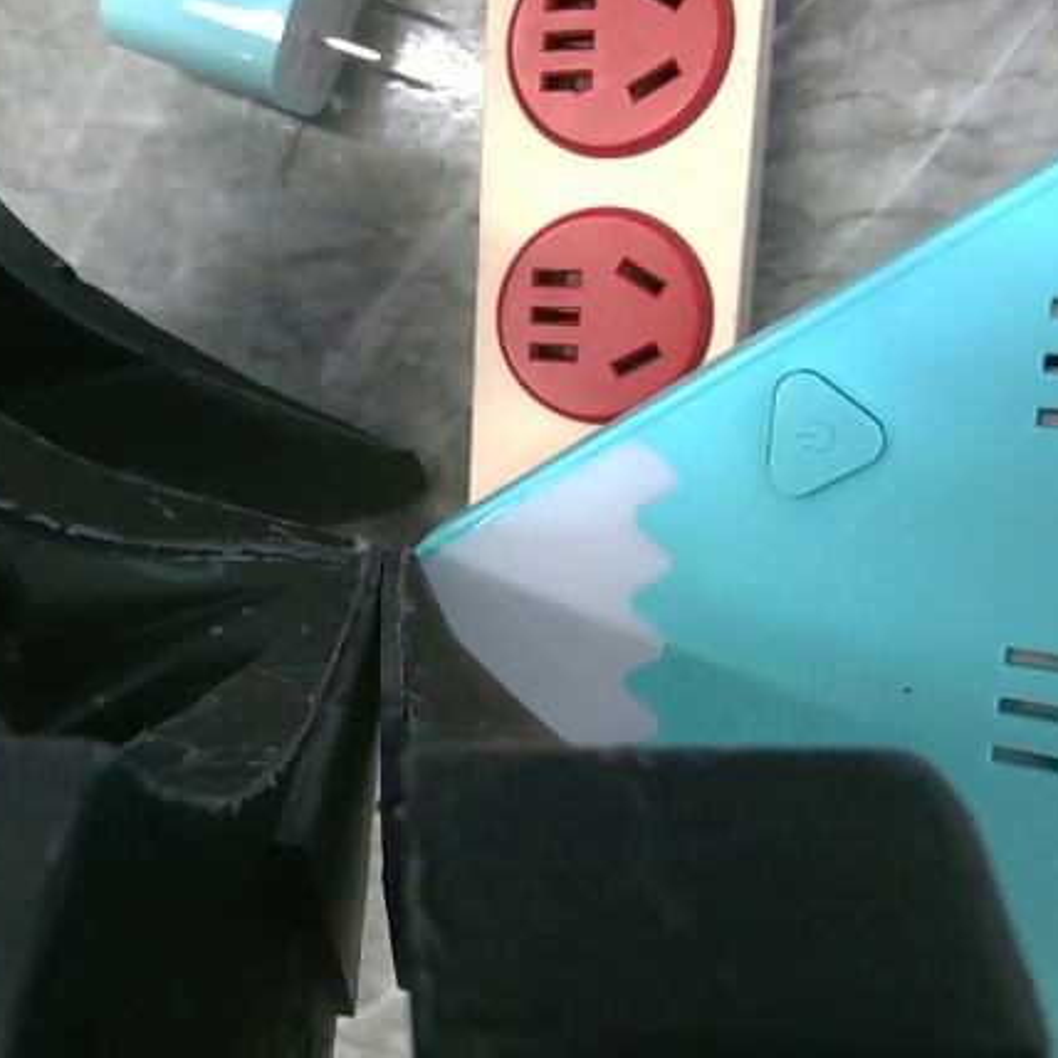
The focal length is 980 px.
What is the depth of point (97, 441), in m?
0.177
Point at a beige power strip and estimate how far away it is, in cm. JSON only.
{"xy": [624, 100], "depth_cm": 15.2}
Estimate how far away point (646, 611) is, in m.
0.132
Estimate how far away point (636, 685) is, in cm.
13.5
